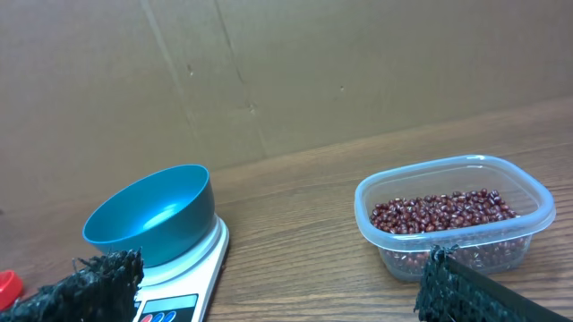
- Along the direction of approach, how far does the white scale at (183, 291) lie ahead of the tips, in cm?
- The white scale at (183, 291): 16.3 cm.
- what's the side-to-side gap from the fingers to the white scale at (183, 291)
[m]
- 0.114 m left or so.
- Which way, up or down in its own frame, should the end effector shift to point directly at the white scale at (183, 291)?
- It's down in the gripper's frame.
